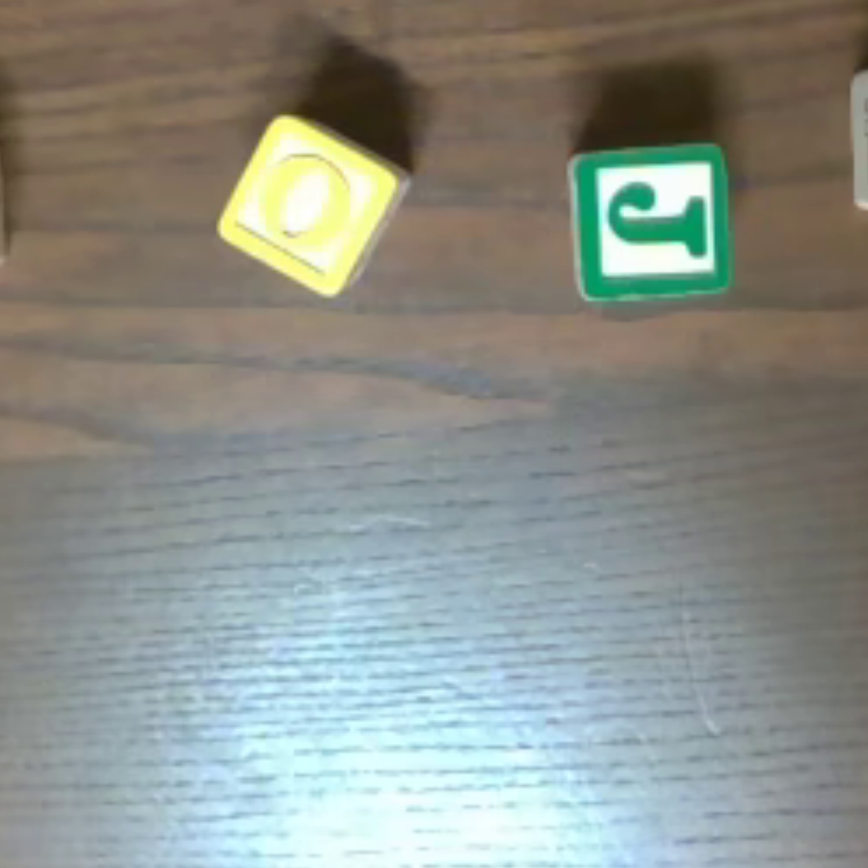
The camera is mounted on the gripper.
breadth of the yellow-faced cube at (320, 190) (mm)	31
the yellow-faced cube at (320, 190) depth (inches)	9
